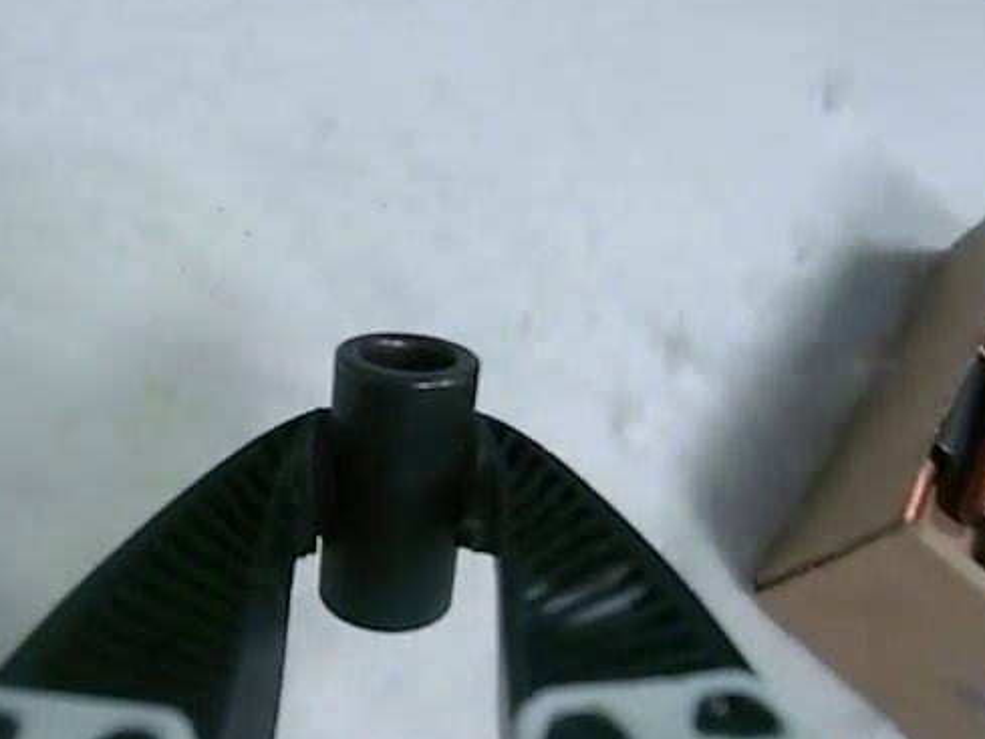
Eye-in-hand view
**Which side should I shove the box at pixel (937, 635) from, right or left, so it slides out of the frame across the closer side edge?**
left

**If you swept your gaze across the photo from one side edge to the other, which edge, right or left, should you start from to reach the box at pixel (937, 635) as late as possible?**
left

